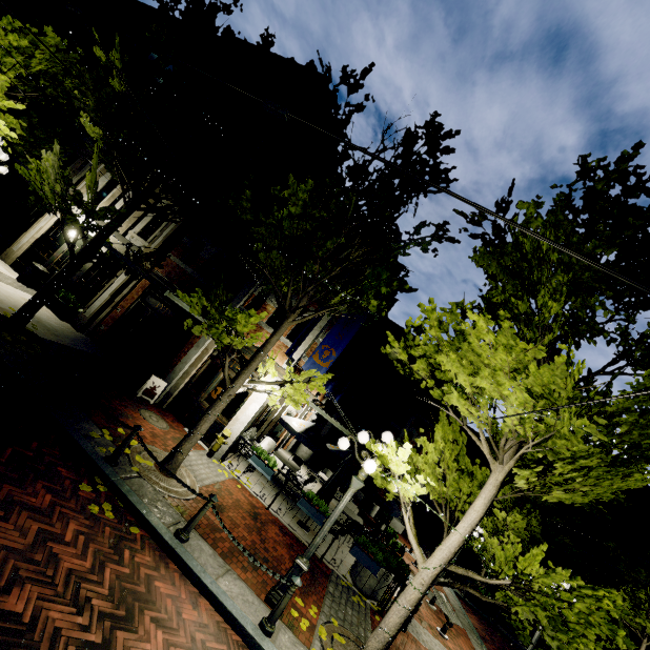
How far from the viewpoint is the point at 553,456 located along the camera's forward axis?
5.27 m

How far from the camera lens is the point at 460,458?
726 cm

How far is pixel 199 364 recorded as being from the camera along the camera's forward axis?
11.7 meters

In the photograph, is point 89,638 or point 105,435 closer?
point 89,638

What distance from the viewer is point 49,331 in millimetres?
10310

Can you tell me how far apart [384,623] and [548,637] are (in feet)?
8.50

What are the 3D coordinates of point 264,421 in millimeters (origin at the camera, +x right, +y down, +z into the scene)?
(-2411, 3849, 13327)

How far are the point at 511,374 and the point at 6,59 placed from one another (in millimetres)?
16985

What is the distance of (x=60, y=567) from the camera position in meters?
4.03

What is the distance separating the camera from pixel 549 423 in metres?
5.15

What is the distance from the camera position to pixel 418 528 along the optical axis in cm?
2573

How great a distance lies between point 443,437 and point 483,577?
94.5 inches

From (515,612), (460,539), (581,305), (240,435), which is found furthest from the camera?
(515,612)

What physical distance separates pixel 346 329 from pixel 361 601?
7542 mm

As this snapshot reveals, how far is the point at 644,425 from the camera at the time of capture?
524 cm

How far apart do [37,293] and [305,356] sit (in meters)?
7.49

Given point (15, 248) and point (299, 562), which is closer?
point (299, 562)

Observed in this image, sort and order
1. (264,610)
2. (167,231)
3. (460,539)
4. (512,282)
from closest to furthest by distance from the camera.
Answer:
(264,610), (460,539), (512,282), (167,231)

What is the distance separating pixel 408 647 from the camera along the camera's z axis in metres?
8.25

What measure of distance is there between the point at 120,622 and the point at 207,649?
1.27 metres

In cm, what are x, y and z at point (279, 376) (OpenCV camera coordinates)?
(-152, 170, 1108)

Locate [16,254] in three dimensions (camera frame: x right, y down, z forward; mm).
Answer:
(-12628, -2874, 13734)

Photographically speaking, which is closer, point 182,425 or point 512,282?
point 512,282
